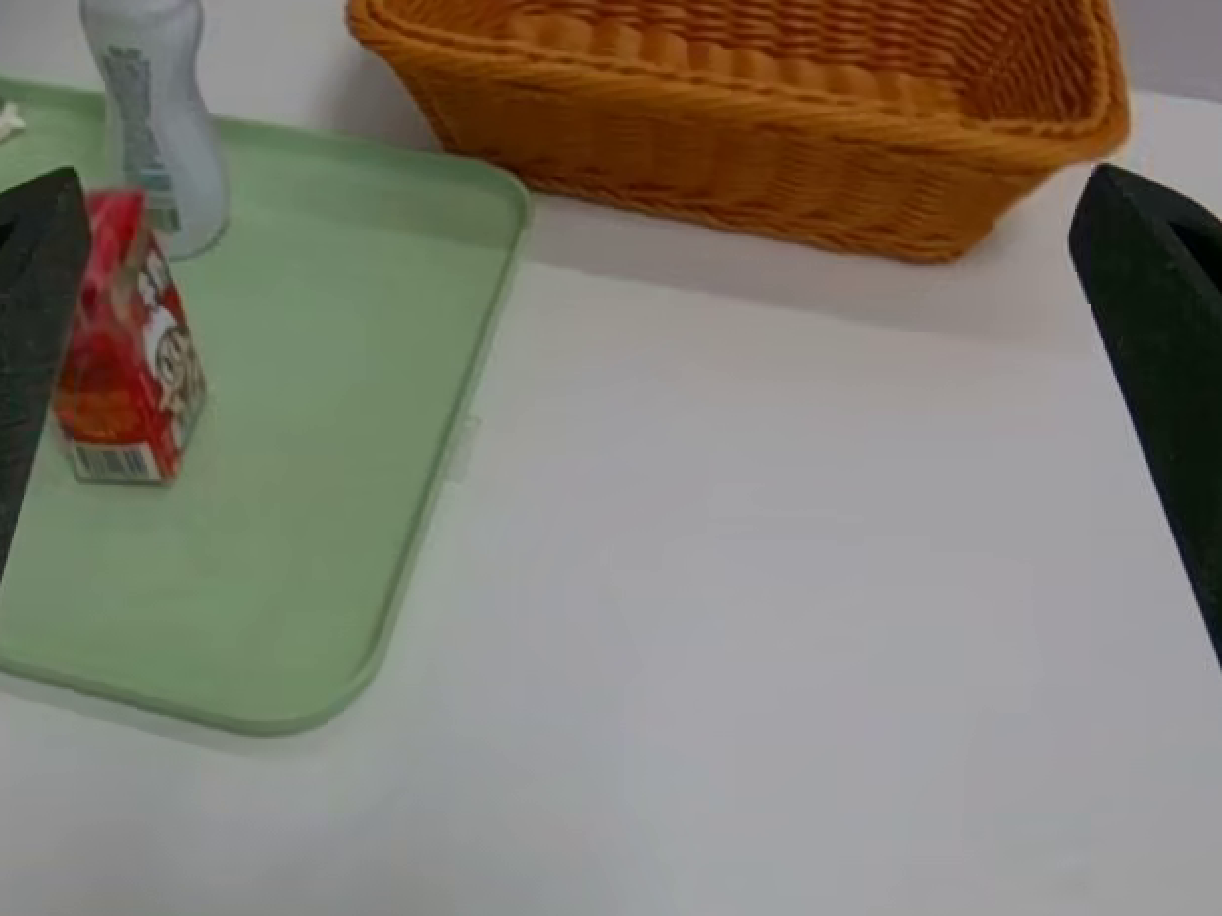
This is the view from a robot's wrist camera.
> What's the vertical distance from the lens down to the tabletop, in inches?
13.7
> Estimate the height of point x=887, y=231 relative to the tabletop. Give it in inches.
0.7
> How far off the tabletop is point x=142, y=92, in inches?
3.2
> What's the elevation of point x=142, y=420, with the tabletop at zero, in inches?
1.4
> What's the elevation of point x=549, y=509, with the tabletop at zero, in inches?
0.0
